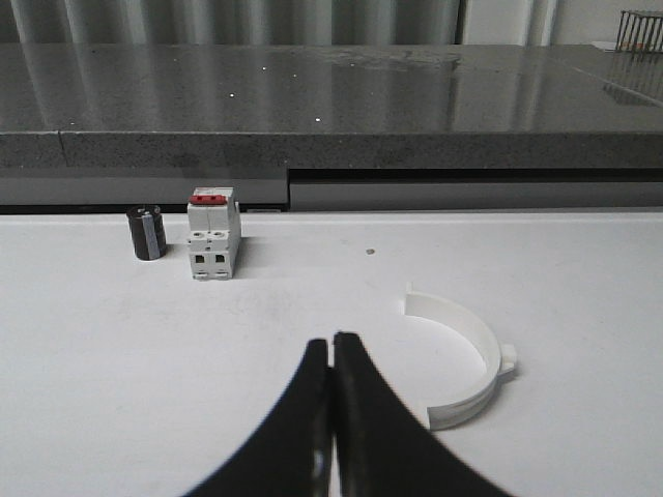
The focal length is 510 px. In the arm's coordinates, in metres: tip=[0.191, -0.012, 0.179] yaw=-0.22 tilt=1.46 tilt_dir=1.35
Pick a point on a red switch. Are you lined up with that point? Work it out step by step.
Red switch: at (212, 234)
Spot straight below the gripper: below the picture
Offset right in the picture ≈ -0.108 m
Offset up in the picture ≈ 0.307 m
Picture right, in the arm's axes = (cos(yaw), sin(yaw)) = (cos(-0.22), sin(-0.22)) = (0.976, -0.218)
Picture up, in the arm's axes = (-sin(yaw), cos(yaw)) = (0.218, 0.976)
Move = offset right * picture right + offset up * picture up = -0.108 * (0.976, -0.218) + 0.307 * (0.218, 0.976) = (-0.038, 0.323) m
Goal = tip + move = (0.191, -0.012) + (-0.038, 0.323) = (0.153, 0.311) m
Distance to move = sqrt((-0.038)^2 + 0.323^2) = 0.325 m
Lined up (within 0.02 m)? 0.325 >= 0.02, so no
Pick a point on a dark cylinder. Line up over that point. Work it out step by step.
Dark cylinder: at (146, 233)
Spot straight below the gripper: below the picture
Offset right in the picture ≈ -0.178 m
Offset up in the picture ≈ 0.339 m
Picture right, in the arm's axes = (cos(yaw), sin(yaw)) = (cos(-0.22), sin(-0.22)) = (0.976, -0.218)
Picture up, in the arm's axes = (-sin(yaw), cos(yaw)) = (0.218, 0.976)
Move = offset right * picture right + offset up * picture up = -0.178 * (0.976, -0.218) + 0.339 * (0.218, 0.976) = (-0.100, 0.370) m
Goal = tip + move = (0.191, -0.012) + (-0.100, 0.370) = (0.091, 0.358) m
Distance to move = sqrt((-0.100)^2 + 0.370^2) = 0.383 m
Lined up before the move (within 0.02 m)? 0.383 >= 0.02, so no
